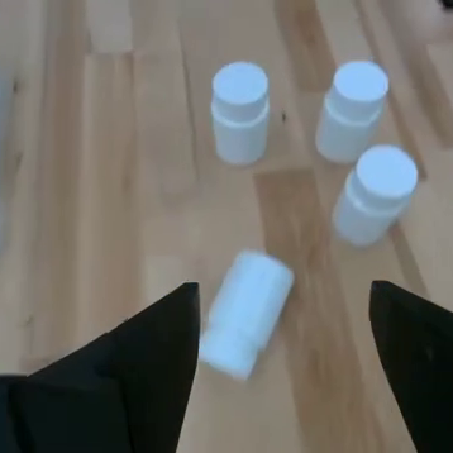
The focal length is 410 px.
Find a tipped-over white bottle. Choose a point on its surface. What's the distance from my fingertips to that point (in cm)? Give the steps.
Where the fingertips would meet: pixel (290, 301), depth ≈ 11.0 cm
Tipped-over white bottle: pixel (258, 281), depth ≈ 24.3 cm
Forward = object depth - fingertip depth = 24.3 - 11.0 = 13.3 cm
Right of the fingertips ≈ -0.6 cm
Down from the fingertips ≈ 1.2 cm
Total distance = √(forward² + right² + down²) = √(13.3² + (-0.6)² + 1.2²) = 13.4 cm
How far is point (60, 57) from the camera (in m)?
0.365
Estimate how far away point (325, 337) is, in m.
0.268
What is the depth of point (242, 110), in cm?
26.3
